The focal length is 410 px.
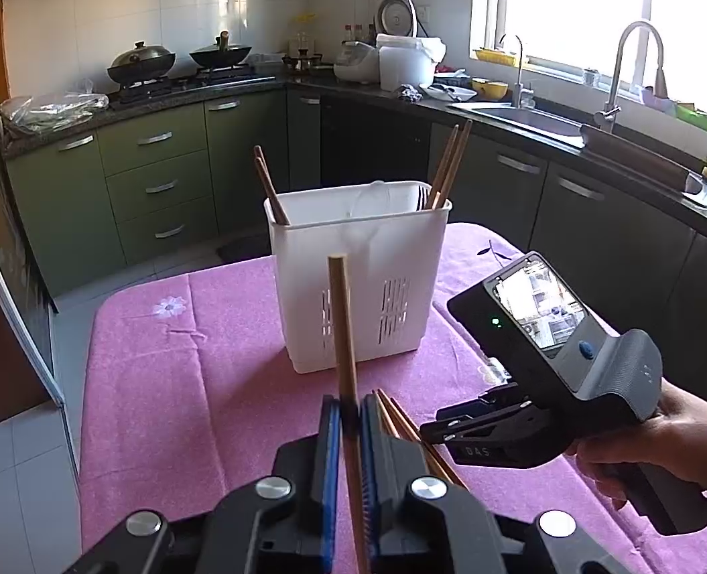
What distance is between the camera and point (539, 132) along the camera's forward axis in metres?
0.958

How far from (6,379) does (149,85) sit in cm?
139.0

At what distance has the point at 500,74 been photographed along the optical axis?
4.814 ft

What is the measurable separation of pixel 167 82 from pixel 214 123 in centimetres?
35.4

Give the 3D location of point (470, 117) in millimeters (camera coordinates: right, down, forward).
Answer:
(330, -479, 1061)

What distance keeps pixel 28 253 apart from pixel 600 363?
189.4cm

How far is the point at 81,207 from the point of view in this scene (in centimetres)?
141.6

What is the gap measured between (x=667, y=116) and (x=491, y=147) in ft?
2.297

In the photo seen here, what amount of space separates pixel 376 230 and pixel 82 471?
0.322 m

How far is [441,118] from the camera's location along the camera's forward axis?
1.130m

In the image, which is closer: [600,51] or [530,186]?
[530,186]

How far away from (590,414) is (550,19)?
175.2 centimetres

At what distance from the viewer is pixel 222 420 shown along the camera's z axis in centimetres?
33.3

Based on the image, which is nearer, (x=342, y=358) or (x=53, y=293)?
(x=342, y=358)

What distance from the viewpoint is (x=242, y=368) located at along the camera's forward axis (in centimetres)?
38.7

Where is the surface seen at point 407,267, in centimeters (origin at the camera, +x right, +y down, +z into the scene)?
(4.5, -1.6, 34.2)

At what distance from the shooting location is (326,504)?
0.075m

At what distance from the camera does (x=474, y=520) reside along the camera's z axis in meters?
0.067

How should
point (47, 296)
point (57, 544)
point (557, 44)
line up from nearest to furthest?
1. point (57, 544)
2. point (557, 44)
3. point (47, 296)

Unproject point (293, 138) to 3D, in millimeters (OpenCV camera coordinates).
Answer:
(-279, -698, 1831)

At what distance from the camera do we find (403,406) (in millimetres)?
355

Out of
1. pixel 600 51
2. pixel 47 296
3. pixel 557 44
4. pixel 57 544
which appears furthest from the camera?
pixel 47 296

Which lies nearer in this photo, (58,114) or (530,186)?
(530,186)
